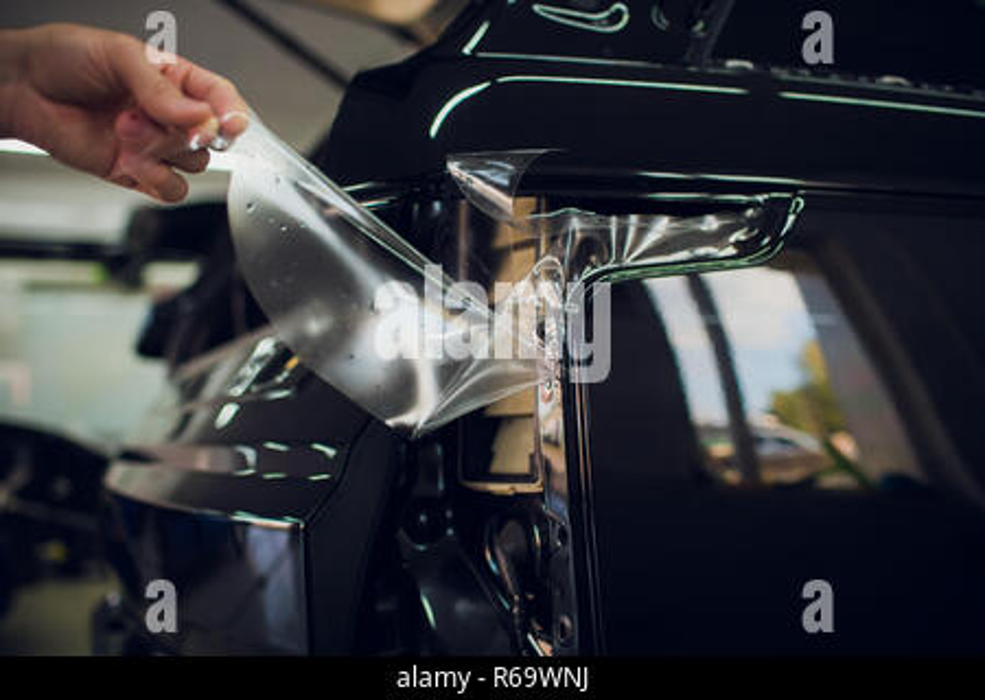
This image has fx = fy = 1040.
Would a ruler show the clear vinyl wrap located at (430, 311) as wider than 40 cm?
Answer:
no
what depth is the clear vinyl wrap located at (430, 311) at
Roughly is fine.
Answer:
38 in
